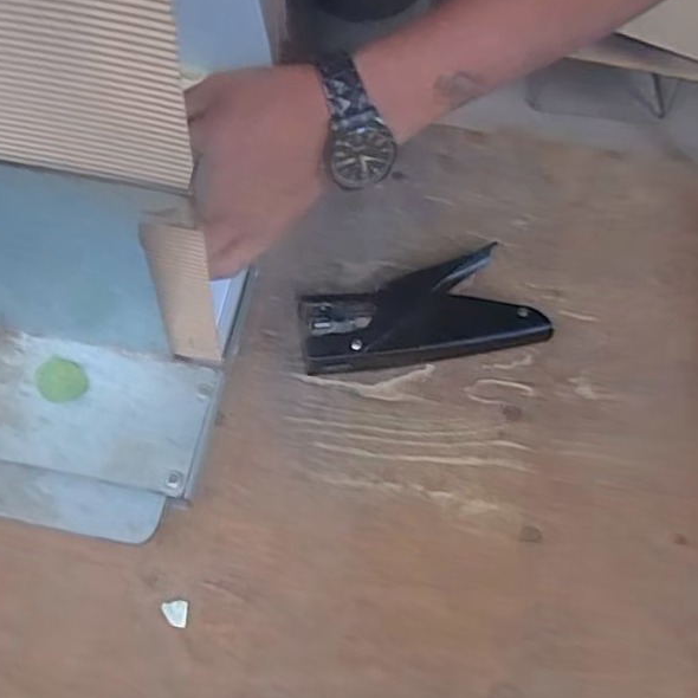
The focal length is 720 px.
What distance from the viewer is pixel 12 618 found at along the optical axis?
364 millimetres

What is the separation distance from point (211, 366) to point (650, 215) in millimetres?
344

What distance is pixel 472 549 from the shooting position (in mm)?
409

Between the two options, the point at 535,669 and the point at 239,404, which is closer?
the point at 535,669

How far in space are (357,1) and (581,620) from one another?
1.352 ft

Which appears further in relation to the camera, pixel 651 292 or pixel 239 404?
pixel 651 292

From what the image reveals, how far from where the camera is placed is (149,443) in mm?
391

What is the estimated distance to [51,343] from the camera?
1.366ft

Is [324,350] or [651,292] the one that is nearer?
[324,350]

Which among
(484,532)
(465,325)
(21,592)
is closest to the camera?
(21,592)

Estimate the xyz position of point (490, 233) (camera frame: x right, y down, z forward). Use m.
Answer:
(0.099, -0.082, 0.519)

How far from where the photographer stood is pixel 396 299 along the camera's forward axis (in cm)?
45.6

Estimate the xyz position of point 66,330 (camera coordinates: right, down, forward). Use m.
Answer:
(-0.167, -0.011, 0.413)

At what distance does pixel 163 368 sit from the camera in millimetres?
415

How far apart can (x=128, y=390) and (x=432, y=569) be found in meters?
0.20

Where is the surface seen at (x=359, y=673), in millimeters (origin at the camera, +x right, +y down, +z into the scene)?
(4, 164, 370)

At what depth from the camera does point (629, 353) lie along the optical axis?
48.1 centimetres

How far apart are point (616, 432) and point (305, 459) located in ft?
0.62

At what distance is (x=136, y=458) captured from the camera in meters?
0.39

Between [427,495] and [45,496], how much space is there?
0.21 meters

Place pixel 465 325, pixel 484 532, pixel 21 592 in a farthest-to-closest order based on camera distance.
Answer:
pixel 465 325, pixel 484 532, pixel 21 592

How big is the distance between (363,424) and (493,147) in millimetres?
260

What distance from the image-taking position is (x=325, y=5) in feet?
1.62
